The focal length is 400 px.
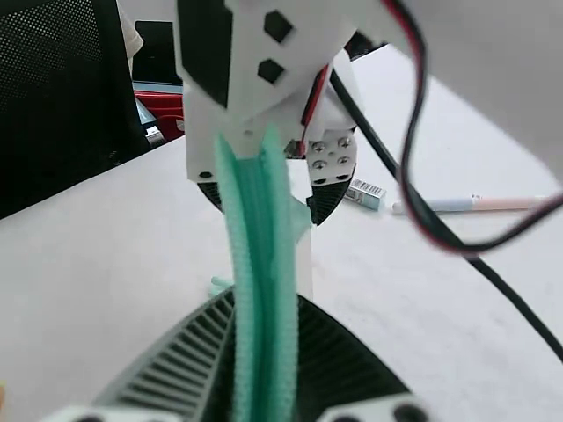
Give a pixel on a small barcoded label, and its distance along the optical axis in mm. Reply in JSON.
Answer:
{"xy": [365, 192], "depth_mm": 366}

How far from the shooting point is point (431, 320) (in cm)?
28.1

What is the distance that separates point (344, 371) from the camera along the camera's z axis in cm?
9.1

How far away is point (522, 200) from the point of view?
356mm

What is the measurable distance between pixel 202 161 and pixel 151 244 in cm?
19.9

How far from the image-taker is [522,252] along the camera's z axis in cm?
31.9

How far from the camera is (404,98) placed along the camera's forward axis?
1.616 ft

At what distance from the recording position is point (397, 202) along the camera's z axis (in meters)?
0.365

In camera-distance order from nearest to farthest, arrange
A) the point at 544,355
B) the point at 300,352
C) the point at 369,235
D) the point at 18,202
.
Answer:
1. the point at 300,352
2. the point at 544,355
3. the point at 369,235
4. the point at 18,202

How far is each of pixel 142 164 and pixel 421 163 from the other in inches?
11.47

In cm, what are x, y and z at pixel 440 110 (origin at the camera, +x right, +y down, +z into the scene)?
(18.6, -12.1, 47.1)

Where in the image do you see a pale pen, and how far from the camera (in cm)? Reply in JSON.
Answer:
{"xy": [475, 204], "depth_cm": 35.6}

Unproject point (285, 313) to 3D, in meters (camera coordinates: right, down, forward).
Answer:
(0.001, 0.026, 0.103)

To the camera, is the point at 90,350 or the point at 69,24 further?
the point at 69,24

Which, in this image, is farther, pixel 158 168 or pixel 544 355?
pixel 158 168

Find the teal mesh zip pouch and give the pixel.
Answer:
[260, 228]

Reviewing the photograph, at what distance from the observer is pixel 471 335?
27.2 cm

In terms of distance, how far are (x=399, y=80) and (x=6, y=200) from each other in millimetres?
532

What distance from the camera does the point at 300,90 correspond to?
0.429 feet

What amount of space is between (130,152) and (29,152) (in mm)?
141
